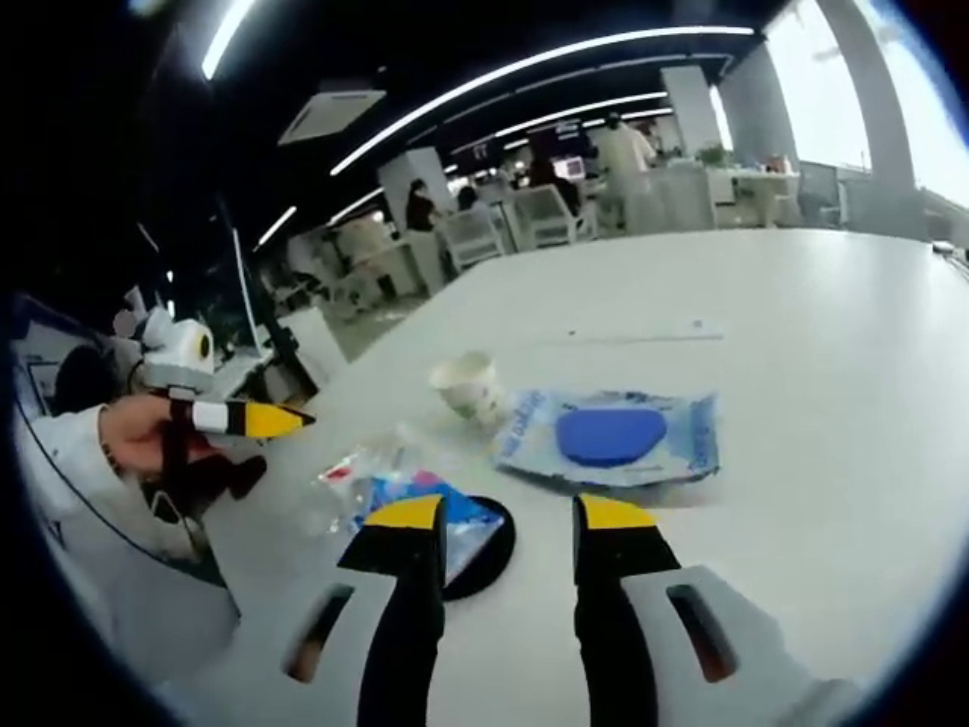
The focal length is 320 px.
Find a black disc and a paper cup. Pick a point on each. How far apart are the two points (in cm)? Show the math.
Black disc: pixel (489, 564), depth ~ 21.5 cm
Paper cup: pixel (470, 390), depth ~ 32.3 cm
Difference in the image plane ~ 13.2 cm
Depth difference = 32.3 - 21.5 = 10.8 cm
Straight-line distance = sqrt(difference in the image plane**2 + depth difference**2) = sqrt(13.2**2 + 10.8**2) = 17.1 cm
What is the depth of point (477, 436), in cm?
36.1
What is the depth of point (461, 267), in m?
3.067
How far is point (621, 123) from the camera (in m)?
1.920
